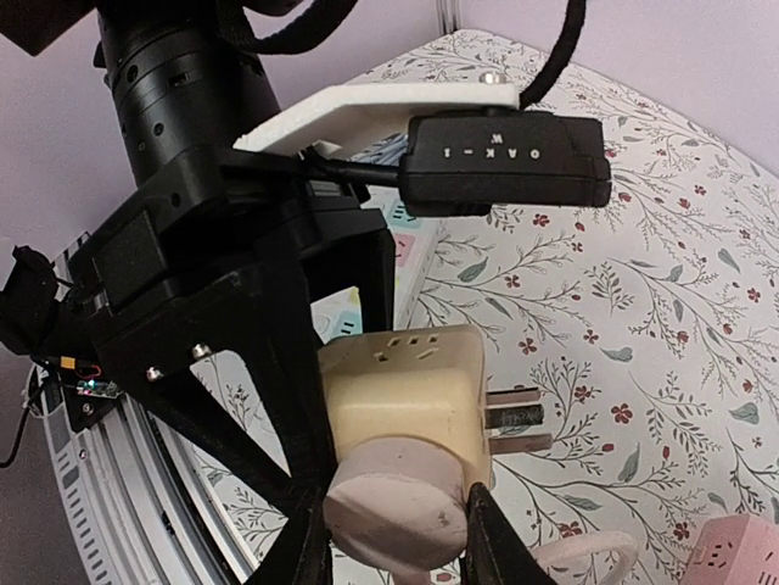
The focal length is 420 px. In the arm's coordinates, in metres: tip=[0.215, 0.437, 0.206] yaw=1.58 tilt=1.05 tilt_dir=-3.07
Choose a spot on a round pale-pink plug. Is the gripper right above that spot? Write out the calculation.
Round pale-pink plug: at (392, 512)
Going straight down, the gripper lands at: (395, 505)
Offset right in the picture ≈ 0.000 m
Offset up in the picture ≈ -0.002 m
Picture right, in the arm's axes = (cos(yaw), sin(yaw)) = (cos(1.58), sin(1.58)) = (-0.009, 1.000)
Picture up, in the arm's axes = (-sin(yaw), cos(yaw)) = (-1.000, -0.009)
Move = offset right · picture right + offset up · picture up = 0.000 · (-0.009, 1.000) + (-0.002) · (-1.000, -0.009) = (0.002, 0.000) m
Goal = tip + move = (0.215, 0.437) + (0.002, 0.000) = (0.217, 0.437) m
Length of the move = √(0.002² + 0.000²) = 0.002 m
Lined up (within 0.02 m)? 0.002 < 0.02, so yes
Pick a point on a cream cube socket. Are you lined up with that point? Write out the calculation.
Cream cube socket: at (402, 396)
Going straight down, the gripper lands at: (395, 505)
Offset right in the picture ≈ 0.002 m
Offset up in the picture ≈ 0.026 m
Picture right, in the arm's axes = (cos(yaw), sin(yaw)) = (cos(1.58), sin(1.58)) = (-0.009, 1.000)
Picture up, in the arm's axes = (-sin(yaw), cos(yaw)) = (-1.000, -0.009)
Move = offset right · picture right + offset up · picture up = 0.002 · (-0.009, 1.000) + 0.026 · (-1.000, -0.009) = (-0.026, 0.002) m
Goal = tip + move = (0.215, 0.437) + (-0.026, 0.002) = (0.189, 0.439) m
Length of the move = √((-0.026)² + 0.002²) = 0.026 m
Lined up (within 0.02 m)? 0.026 ≥ 0.02, so no
